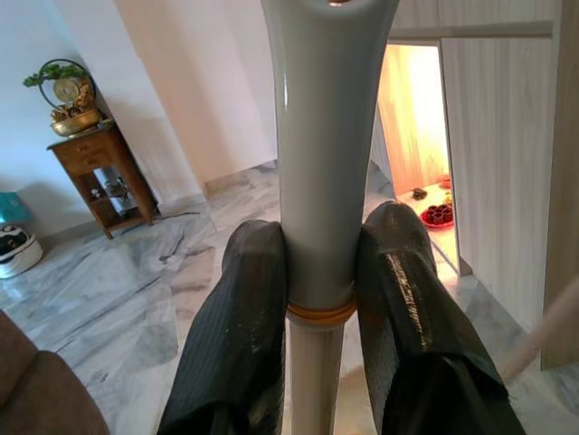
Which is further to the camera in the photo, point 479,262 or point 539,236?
point 479,262

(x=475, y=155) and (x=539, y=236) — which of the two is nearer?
(x=539, y=236)

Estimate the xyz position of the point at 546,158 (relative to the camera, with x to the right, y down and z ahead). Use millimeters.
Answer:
(426, -100, 618)

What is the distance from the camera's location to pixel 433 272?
77 mm

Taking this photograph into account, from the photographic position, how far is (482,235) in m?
0.949

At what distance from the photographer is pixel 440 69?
0.909m

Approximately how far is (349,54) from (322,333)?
73mm

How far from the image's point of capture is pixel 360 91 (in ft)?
0.232

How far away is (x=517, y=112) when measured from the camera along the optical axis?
66.2 centimetres

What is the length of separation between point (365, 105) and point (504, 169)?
2.663 feet

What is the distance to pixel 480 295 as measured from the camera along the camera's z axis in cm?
109.4

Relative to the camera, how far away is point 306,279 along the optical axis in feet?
0.304

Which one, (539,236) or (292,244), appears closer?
(292,244)

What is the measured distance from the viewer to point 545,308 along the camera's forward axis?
772 mm

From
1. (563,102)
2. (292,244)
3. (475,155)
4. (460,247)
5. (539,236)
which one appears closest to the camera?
(292,244)

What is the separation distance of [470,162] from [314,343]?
911 mm

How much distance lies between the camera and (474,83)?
782 millimetres

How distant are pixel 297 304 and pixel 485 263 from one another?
102.6 centimetres

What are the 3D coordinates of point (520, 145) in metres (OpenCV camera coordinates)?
(0.421, -0.134, 0.681)

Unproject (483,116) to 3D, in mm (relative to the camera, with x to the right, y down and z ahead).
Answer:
(405, -215, 784)

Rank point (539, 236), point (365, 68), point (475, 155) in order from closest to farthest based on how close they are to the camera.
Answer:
1. point (365, 68)
2. point (539, 236)
3. point (475, 155)

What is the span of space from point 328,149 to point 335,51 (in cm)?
1.8

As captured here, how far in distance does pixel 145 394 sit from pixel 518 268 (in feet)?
3.673
